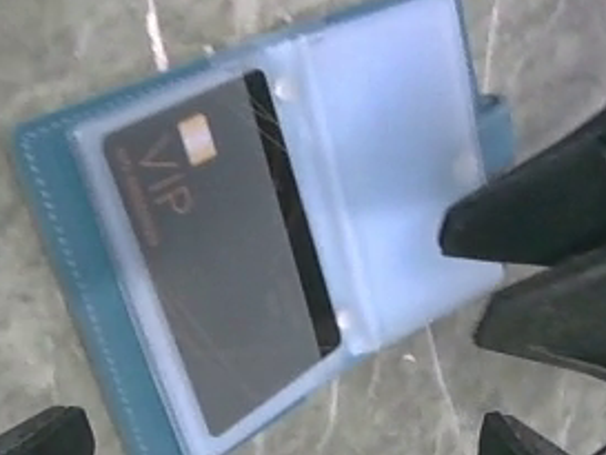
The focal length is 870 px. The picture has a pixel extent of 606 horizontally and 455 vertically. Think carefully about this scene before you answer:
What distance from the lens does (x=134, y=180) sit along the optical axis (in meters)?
0.212

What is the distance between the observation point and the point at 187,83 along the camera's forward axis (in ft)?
0.732

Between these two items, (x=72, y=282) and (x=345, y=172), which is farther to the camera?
(x=345, y=172)

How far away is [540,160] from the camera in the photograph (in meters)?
0.235

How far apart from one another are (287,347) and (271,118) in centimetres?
6.4

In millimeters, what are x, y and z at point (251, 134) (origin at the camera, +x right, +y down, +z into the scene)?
(-13, -24, 235)

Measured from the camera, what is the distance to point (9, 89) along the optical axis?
0.203 meters

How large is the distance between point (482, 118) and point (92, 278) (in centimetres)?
14.2

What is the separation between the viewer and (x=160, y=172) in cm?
21.7

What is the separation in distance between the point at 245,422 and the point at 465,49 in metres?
0.140

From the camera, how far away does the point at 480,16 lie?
30.6 cm

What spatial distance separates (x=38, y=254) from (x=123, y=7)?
64 mm

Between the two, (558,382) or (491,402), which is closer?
(491,402)

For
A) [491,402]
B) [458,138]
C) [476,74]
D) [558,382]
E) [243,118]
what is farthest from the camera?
[558,382]

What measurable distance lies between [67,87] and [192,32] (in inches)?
1.50

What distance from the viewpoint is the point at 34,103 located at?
0.207 metres

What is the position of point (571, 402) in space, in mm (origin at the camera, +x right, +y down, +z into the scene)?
(114, 75, 363)

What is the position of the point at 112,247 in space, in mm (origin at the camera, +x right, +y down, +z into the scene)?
(-46, 5, 211)

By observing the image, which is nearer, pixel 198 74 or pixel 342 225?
pixel 198 74

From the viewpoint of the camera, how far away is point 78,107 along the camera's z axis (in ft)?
0.690

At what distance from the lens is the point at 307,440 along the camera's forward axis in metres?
0.268

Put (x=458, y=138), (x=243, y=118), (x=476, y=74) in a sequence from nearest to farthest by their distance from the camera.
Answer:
(x=243, y=118) < (x=458, y=138) < (x=476, y=74)

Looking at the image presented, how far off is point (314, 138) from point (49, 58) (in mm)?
75
